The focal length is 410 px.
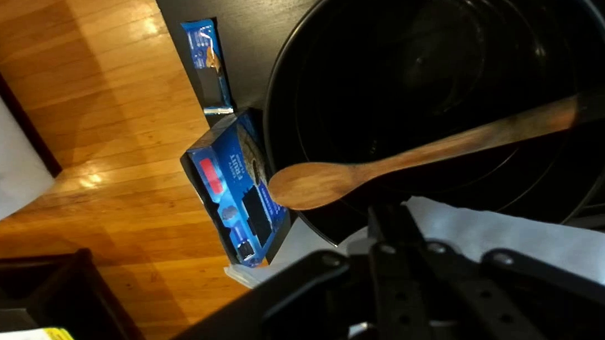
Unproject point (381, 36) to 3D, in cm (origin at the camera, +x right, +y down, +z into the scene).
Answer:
(10.8, -18.1, 55.9)

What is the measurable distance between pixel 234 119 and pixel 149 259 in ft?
5.427

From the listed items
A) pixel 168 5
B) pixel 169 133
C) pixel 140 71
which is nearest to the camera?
pixel 168 5

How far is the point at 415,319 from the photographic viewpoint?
8.8 cm

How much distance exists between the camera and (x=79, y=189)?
6.240ft

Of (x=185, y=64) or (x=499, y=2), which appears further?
(x=185, y=64)

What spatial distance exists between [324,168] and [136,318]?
236.1 cm

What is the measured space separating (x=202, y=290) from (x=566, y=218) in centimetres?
198.9

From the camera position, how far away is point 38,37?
1543 mm

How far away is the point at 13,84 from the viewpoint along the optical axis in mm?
1675

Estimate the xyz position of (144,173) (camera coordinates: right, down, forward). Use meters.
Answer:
(-0.677, 0.014, 1.773)

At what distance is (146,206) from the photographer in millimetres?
1872

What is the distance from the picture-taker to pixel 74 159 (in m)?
1.815

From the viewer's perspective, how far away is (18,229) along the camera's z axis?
215.7cm

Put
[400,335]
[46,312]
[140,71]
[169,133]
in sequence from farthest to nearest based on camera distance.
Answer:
[46,312], [169,133], [140,71], [400,335]

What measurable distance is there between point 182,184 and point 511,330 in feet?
5.792

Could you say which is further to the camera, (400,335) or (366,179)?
(366,179)

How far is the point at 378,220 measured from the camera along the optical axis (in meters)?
0.150

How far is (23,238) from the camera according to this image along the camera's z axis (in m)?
2.187

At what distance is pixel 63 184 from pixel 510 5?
201.7 cm

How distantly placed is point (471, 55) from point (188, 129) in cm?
126.1

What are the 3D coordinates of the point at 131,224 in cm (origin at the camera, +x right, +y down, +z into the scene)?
(-80.4, 25.7, 195.1)

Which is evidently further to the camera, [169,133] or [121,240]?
[121,240]
